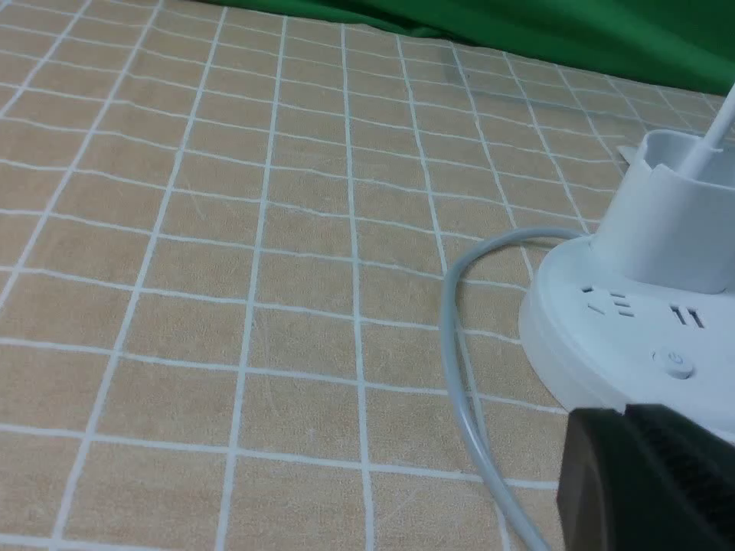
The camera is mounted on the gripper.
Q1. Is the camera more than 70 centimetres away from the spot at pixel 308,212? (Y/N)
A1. N.

